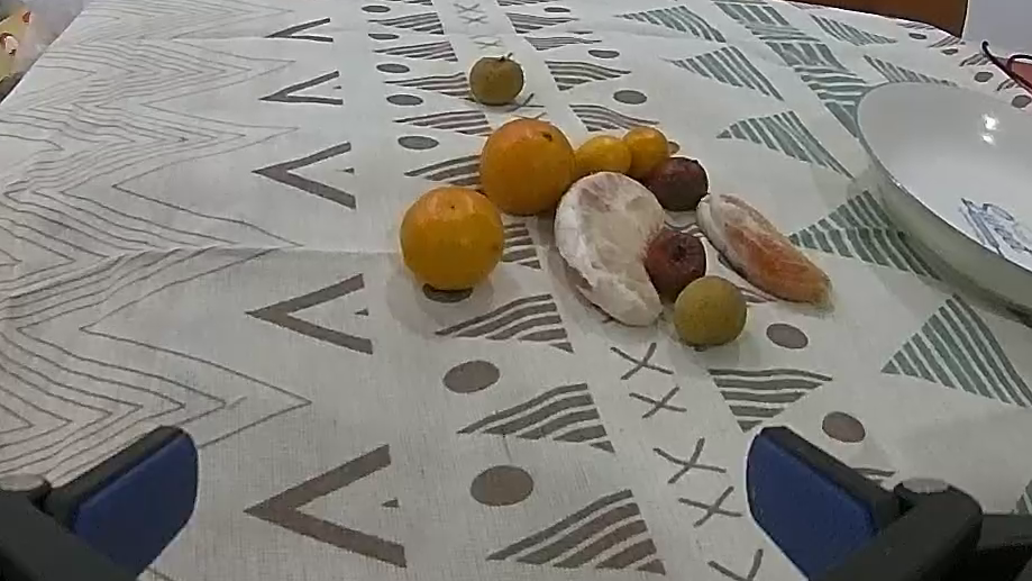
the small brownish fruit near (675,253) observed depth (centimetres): 31
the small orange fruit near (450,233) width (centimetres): 4
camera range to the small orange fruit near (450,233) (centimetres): 30
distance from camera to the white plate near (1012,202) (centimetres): 40
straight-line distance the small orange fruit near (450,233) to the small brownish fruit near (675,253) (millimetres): 88
